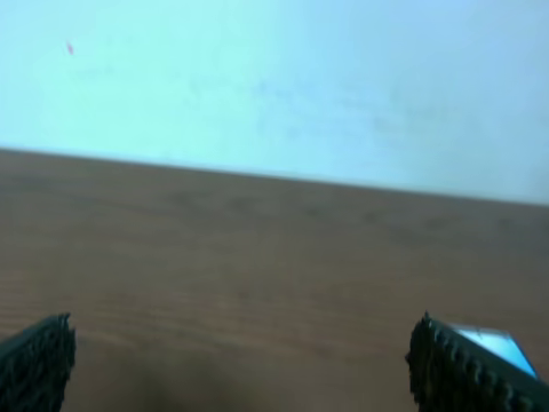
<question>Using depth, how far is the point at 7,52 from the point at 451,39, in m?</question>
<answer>0.633</answer>
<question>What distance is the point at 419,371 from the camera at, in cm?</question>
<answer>9.4</answer>
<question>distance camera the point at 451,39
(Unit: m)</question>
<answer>0.558</answer>
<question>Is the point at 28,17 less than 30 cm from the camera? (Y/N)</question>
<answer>N.</answer>
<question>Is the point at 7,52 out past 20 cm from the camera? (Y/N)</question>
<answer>Y.</answer>
